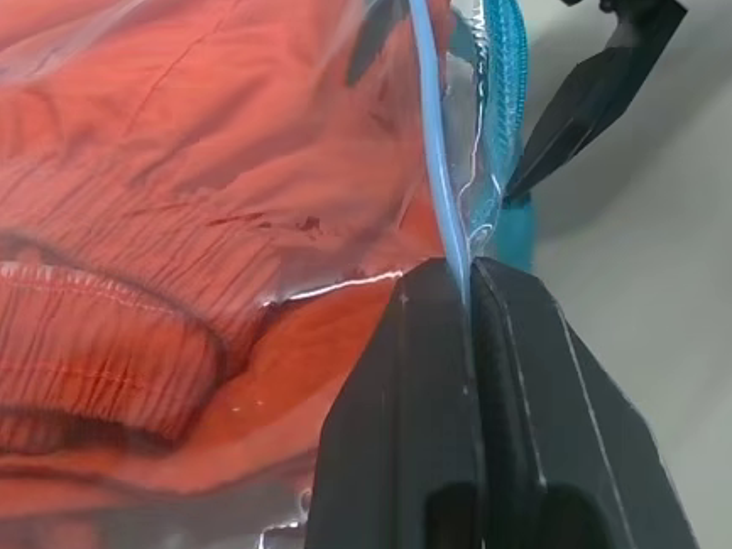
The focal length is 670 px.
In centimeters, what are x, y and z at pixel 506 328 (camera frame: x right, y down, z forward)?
(1.5, 0.6, 7.2)

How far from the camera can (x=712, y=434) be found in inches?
6.61

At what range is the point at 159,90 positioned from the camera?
0.172 metres

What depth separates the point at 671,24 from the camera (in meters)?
0.182

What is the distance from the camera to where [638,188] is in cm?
20.9

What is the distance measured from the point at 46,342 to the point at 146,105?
70 millimetres

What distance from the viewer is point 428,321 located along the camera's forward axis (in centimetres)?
7.4

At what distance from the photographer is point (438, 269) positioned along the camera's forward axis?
3.39 inches

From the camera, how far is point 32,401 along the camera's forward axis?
0.407 ft

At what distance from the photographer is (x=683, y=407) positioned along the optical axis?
17.2 centimetres

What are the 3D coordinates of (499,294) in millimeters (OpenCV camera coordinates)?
(16, 2, 78)

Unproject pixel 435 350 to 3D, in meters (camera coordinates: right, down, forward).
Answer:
(0.007, 0.008, 0.070)

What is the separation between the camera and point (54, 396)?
124 mm
